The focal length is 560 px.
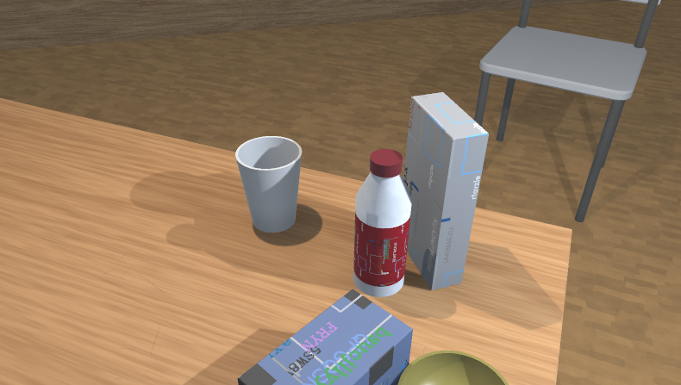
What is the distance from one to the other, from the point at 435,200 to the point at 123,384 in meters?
0.329

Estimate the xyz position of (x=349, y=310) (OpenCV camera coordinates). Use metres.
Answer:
(0.008, 0.100, 0.471)

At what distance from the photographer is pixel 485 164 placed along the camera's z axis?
6.870 feet

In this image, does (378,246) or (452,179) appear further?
(378,246)

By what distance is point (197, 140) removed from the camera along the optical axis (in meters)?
2.221

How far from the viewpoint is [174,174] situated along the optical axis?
30.17 inches

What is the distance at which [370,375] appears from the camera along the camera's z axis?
42.9 centimetres

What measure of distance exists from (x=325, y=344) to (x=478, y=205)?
4.981 feet

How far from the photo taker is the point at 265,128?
2306 mm

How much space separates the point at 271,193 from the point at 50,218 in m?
0.288

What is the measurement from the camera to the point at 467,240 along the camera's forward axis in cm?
56.2

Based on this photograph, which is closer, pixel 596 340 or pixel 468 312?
pixel 468 312

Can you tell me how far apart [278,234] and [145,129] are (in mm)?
1813

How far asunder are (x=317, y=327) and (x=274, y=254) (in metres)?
0.191

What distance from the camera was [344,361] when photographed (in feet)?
1.406

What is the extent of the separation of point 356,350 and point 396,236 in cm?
13.5

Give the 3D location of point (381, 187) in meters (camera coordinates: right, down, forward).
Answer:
(0.038, -0.005, 0.514)

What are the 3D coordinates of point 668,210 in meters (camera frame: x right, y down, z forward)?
(1.094, 0.060, 1.865)

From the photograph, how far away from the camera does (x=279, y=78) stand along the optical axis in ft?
8.910

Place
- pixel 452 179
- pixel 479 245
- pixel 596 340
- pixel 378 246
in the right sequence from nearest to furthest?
1. pixel 452 179
2. pixel 378 246
3. pixel 479 245
4. pixel 596 340

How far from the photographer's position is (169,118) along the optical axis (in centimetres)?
237.4

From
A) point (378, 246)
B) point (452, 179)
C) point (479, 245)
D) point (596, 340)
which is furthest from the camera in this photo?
point (596, 340)
